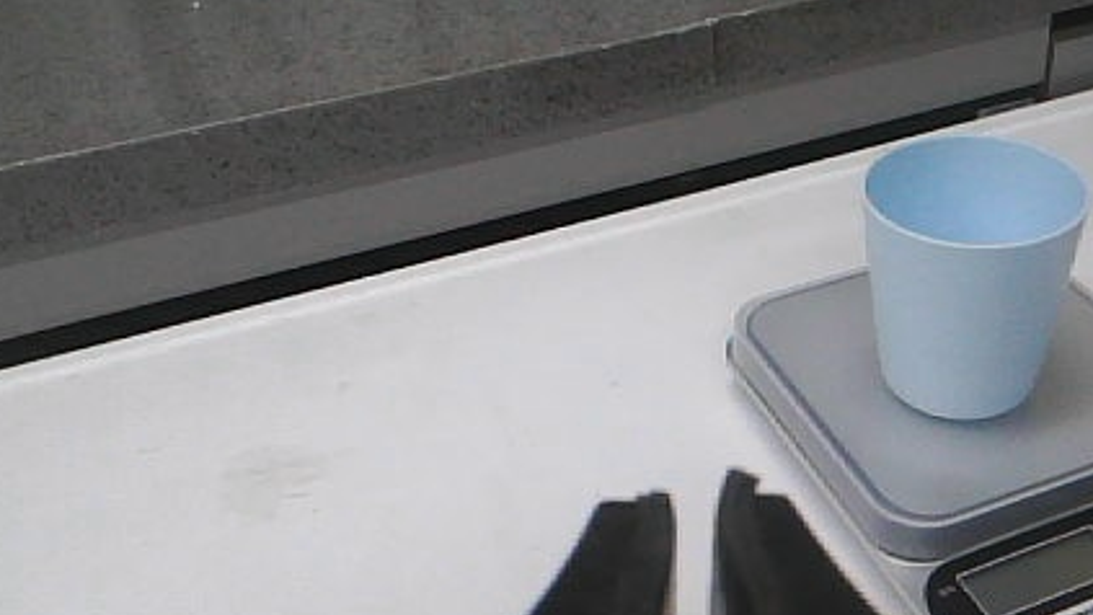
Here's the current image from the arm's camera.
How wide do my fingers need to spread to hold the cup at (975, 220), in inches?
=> ~2.6 inches.
